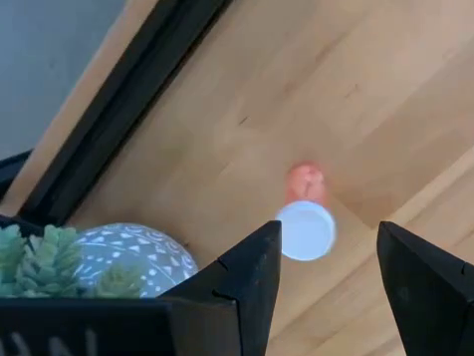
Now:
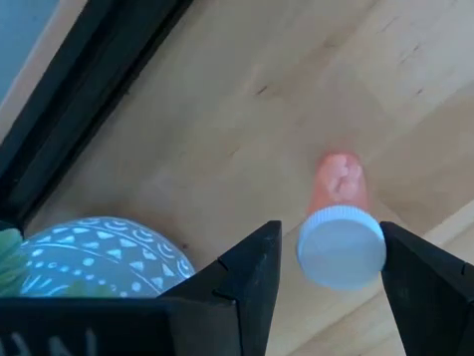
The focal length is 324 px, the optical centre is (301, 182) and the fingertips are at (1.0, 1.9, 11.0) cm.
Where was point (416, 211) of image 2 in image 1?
[368, 208]
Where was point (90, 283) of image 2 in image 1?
[118, 270]
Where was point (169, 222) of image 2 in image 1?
[174, 226]
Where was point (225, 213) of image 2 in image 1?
[218, 216]
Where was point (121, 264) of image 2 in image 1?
[141, 256]
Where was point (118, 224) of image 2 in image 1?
[135, 228]
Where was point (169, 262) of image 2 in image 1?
[176, 256]
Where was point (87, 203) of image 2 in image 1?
[109, 213]
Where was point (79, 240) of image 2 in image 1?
[107, 240]
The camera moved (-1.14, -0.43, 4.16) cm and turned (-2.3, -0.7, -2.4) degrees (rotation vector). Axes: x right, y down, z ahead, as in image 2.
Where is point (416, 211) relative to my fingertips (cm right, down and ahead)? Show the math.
In image 1: (368, 208)
Lens distortion: small
Without the rotation = (368, 208) rotated by (2.3, 0.7, 2.4) degrees = (371, 198)
Disparity in x = 371 - 416 = -45 px
Pixels from centre = 371 - 301 = 70 px
Depth = (focal length · move right - pixels from centre · move ahead) / disparity = (324 · (-1.14) - 70 · 4.16) / (-45) = (-369.36 - 291.2) / (-45) = -660.56 / (-45) = 14.7 cm
Right of the camera = (x - centre x) · depth / focal length = (416 - 301) · 14.7 / 324 = 5.2 cm
Down from the camera = (y - centre y) · depth / focal length = (211 - 182) · 14.7 / 324 = 1.3 cm
Offset = (right, down, depth) - fingertips = (5.2, 1.3, 14.7) - (1.0, 1.9, 11.0) = (4.2, -0.6, 3.7) cm
Is that point where the fingertips would close? no
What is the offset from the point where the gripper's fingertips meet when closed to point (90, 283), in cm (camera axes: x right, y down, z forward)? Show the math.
In image 1: (118, 270)
Lens distortion: small
Without the rotation = (118, 270) rotated by (2.3, 0.7, 2.4) degrees = (122, 248)
Disparity in y = 248 - 283 = -35 px
Pixels from centre = 248 - 182 = 66 px
Depth = (focal length · move down - pixels from centre · move ahead) / disparity = (324 · (-0.43) - 66 · 4.16) / (-35) = (-139.32 - 274.56) / (-35) = -413.88 / (-35) = 11.8 cm
Right of the camera = (x - centre x) · depth / focal length = (90 - 301) · 11.8 / 324 = -7.7 cm
Down from the camera = (y - centre y) · depth / focal length = (283 - 182) · 11.8 / 324 = 3.7 cm
Offset = (right, down, depth) - fingertips = (-7.7, 3.7, 11.8) - (1.0, 1.9, 11.0) = (-8.7, 1.8, 0.8) cm
Is that point where the fingertips would close? no
